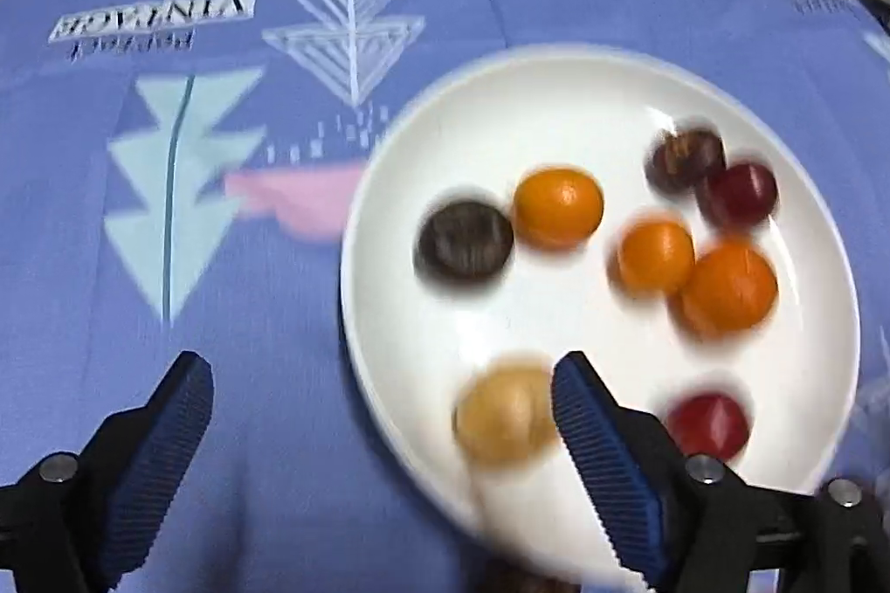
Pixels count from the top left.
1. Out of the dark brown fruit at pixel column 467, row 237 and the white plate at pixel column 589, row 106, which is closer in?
dark brown fruit
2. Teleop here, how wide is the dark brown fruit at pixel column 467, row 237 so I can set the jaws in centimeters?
4.0
